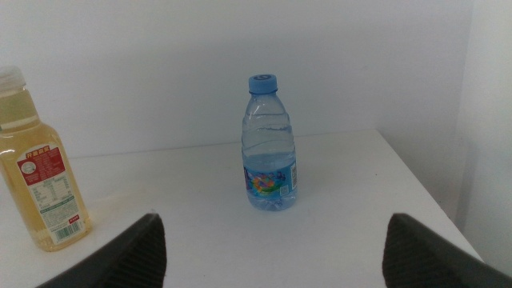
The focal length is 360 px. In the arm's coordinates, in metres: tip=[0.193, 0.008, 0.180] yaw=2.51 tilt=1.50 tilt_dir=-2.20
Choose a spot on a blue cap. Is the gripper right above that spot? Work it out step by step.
Blue cap: pixel (262, 85)
Going straight down, the gripper lands: below the image
Offset right in the image ≈ -0.001 m
Offset up in the image ≈ 0.289 m
Image right, in the arm's axes = (cos(yaw), sin(yaw)) = (cos(2.51), sin(2.51)) = (-0.807, 0.590)
Image up, in the arm's axes = (-sin(yaw), cos(yaw)) = (-0.590, -0.807)
Move = offset right × image right + offset up × image up = -0.001 × (-0.807, 0.590) + 0.289 × (-0.590, -0.807) = (-0.170, -0.234) m
New position = tip + move = (0.193, 0.008) + (-0.170, -0.234) = (0.023, -0.226) m
Distance to move = √((-0.170)² + (-0.234)²) = 0.289 m
Lined up (within 0.02 m)? 0.289 ≥ 0.02, so no
